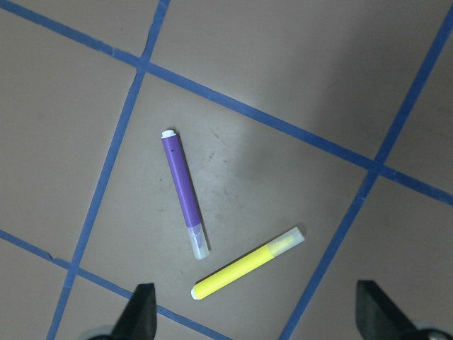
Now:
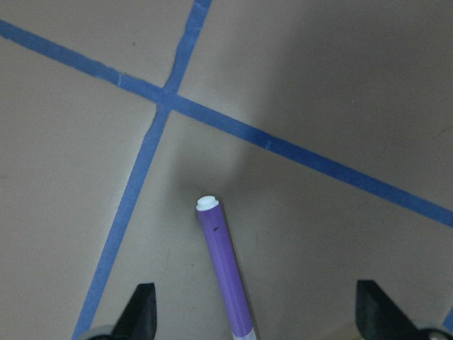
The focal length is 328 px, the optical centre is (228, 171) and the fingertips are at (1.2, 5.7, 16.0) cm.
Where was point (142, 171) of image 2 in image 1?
[127, 113]
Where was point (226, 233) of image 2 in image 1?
[181, 153]
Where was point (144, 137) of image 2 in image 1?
[128, 91]
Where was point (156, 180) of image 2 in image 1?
[136, 119]
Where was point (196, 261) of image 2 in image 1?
[163, 175]
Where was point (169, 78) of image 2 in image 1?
[144, 51]
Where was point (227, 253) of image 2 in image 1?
[181, 167]
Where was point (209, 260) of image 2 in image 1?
[172, 174]
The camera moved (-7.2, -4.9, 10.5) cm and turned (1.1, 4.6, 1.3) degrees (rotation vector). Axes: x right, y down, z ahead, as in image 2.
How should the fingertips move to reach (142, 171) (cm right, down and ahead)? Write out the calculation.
Match in image 1: (127, 113)
Lens distortion: small
Corrected for the turn = (127, 113) rotated by (-1.1, -4.6, -1.3) degrees = (96, 121)
Shift in y = 121 - 171 = -50 px
Pixels from centre = 121 - 171 = -50 px
Depth = (focal length × move down - pixels from centre × move ahead) / shift = (328 × (-4.9) - (-50) × 10.5) / (-50) = (-1607.2 - (-525)) / (-50) = -1082.2 / (-50) = 21.6 cm
Right of the camera = (x - centre x) × depth / focal length = (142 - 228) × 21.6 / 328 = -5.7 cm
Down from the camera = (y - centre y) × depth / focal length = (171 - 171) × 21.6 / 328 = 0.0 cm
Offset = (right, down, depth) - fingertips = (-5.7, 0.0, 21.6) - (1.2, 5.7, 16.0) = (-6.9, -5.7, 5.6) cm
Between the fingers? no
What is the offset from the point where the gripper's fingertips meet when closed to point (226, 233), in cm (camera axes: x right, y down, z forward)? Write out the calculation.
Match in image 1: (181, 153)
Lens distortion: small
Corrected for the turn = (181, 153) rotated by (-1.1, -4.6, -1.3) degrees = (153, 160)
Shift in x = 153 - 226 = -73 px
Pixels from centre = 153 - 228 = -75 px
Depth = (focal length × move right - pixels from centre × move ahead) / shift = (328 × (-7.2) - (-75) × 10.5) / (-73) = (-2361.6 - (-787.5)) / (-73) = -1574.1 / (-73) = 21.6 cm
Right of the camera = (x - centre x) × depth / focal length = (226 - 228) × 21.6 / 328 = -0.1 cm
Down from the camera = (y - centre y) × depth / focal length = (233 - 171) × 21.6 / 328 = 4.1 cm
Offset = (right, down, depth) - fingertips = (-0.1, 4.1, 21.6) - (1.2, 5.7, 16.0) = (-1.3, -1.6, 5.6) cm
Between the fingers? no
